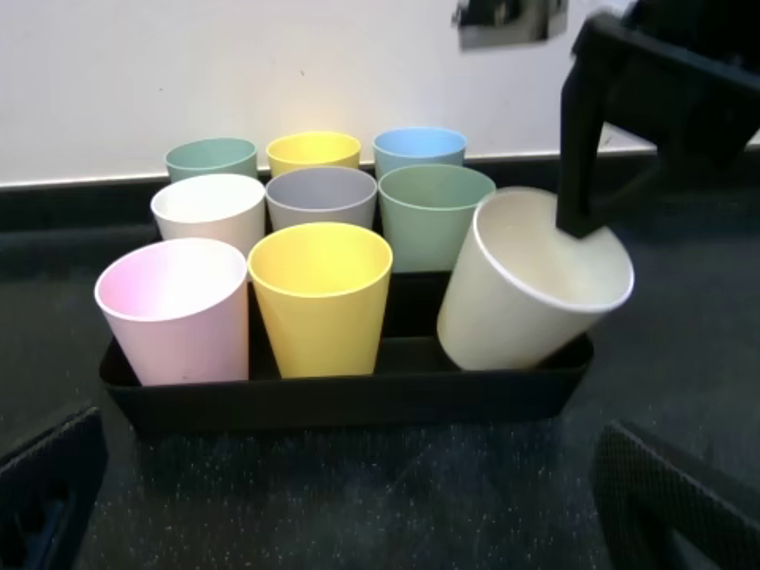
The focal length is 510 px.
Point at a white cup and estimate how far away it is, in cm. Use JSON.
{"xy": [528, 263], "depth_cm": 28.0}
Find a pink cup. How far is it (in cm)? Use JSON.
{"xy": [171, 290], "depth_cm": 29.1}
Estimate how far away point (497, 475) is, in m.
0.261
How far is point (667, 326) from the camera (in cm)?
35.4
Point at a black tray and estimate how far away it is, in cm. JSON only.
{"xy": [418, 390], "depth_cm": 27.0}
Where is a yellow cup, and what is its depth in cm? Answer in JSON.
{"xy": [320, 263], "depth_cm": 30.7}
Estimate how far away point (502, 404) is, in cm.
27.7
